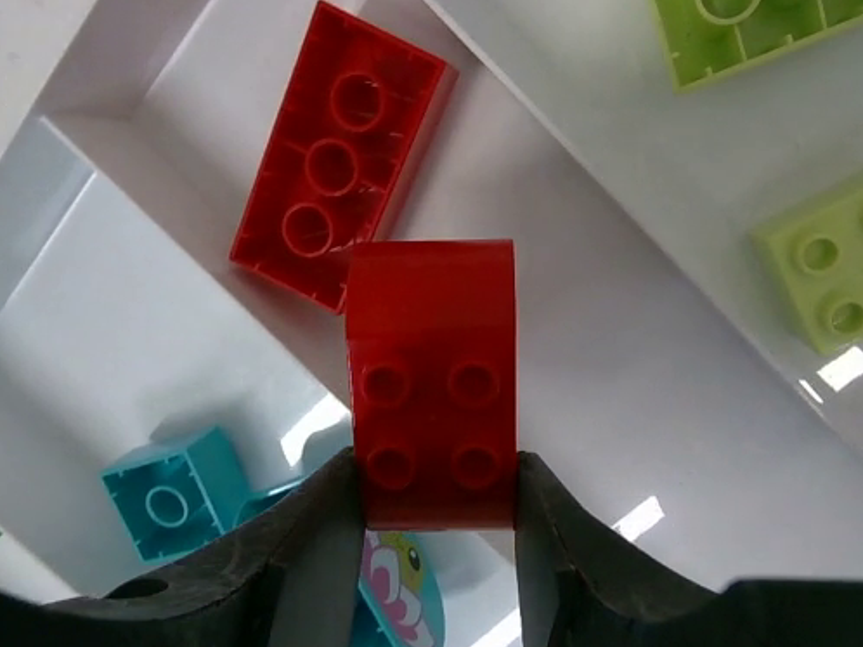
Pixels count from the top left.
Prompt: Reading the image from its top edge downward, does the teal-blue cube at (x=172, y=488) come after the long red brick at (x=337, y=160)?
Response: yes

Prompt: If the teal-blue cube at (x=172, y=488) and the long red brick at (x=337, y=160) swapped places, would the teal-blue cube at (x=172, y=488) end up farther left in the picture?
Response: no

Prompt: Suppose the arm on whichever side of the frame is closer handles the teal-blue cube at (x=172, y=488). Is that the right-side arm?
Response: no

